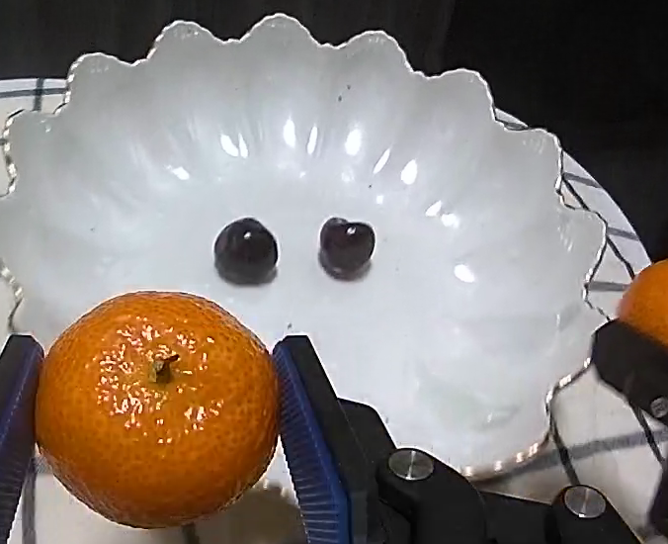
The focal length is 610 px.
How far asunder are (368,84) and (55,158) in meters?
0.195

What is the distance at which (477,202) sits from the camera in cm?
34.0

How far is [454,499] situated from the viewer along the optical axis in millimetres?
76

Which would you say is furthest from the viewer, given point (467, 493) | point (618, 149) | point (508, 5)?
point (508, 5)

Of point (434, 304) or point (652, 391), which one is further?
point (434, 304)

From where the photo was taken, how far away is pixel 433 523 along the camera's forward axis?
0.071 meters

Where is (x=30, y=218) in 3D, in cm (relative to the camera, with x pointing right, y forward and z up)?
(-13.1, 24.1, 2.2)

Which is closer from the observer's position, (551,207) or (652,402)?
(652,402)

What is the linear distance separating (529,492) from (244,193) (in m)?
0.221

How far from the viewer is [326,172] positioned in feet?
1.191

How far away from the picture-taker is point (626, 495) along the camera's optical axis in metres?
0.270

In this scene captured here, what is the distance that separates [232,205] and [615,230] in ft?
0.875

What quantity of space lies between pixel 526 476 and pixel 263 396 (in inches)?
8.25

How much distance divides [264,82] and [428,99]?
0.331 feet

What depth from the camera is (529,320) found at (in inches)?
11.38

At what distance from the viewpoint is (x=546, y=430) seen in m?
0.204

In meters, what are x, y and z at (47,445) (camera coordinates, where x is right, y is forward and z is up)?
(-0.047, 0.094, -0.031)

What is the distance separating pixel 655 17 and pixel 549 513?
2.078 feet

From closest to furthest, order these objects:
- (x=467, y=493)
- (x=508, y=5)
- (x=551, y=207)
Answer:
1. (x=467, y=493)
2. (x=551, y=207)
3. (x=508, y=5)

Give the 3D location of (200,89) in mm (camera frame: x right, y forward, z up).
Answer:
(-76, 337, 106)

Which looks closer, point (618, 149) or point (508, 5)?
point (618, 149)

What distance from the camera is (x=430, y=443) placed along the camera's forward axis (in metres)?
0.253

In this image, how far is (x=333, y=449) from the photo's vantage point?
8.4 cm
